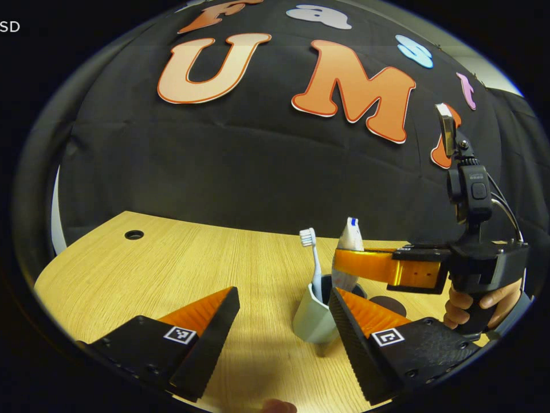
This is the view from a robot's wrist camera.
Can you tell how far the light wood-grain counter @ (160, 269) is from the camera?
Its depth is about 31.2 cm.

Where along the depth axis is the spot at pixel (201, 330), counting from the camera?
The spot at pixel (201, 330) sits about 7.4 cm away.

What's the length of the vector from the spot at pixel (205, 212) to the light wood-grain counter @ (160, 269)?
That's roughly 26.1 cm.

